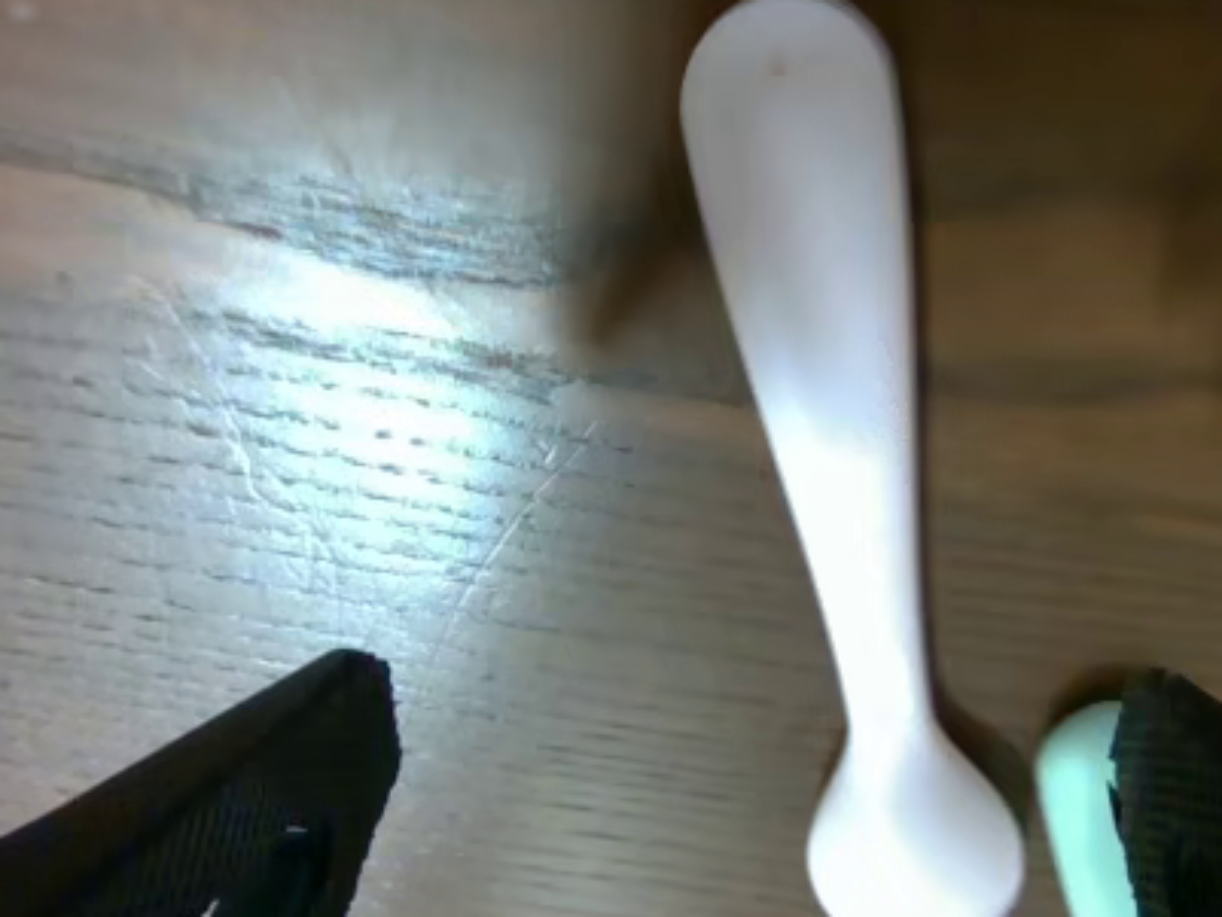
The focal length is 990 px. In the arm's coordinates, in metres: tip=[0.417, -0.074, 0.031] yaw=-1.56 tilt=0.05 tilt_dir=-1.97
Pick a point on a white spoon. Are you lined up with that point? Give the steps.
White spoon: at (787, 89)
Where the gripper would land: (733, 500)
Error right in the picture ≈ 0.006 m
Error up in the picture ≈ 0.055 m
Picture right, in the arm's axes = (cos(yaw), sin(yaw)) = (cos(-1.56), sin(-1.56)) = (0.011, -1.000)
Picture up, in the arm's axes = (-sin(yaw), cos(yaw)) = (1.000, 0.011)
Move = error right × picture right + error up × picture up = 0.006 × (0.011, -1.000) + 0.055 × (1.000, 0.011) = (0.055, -0.005) m
New position = tip + move = (0.417, -0.074) + (0.055, -0.005) = (0.472, -0.079) m
Distance to move = √(0.055² + (-0.005)²) = 0.055 m
Lined up (within 0.02 m)? 0.055 ≥ 0.02, so no
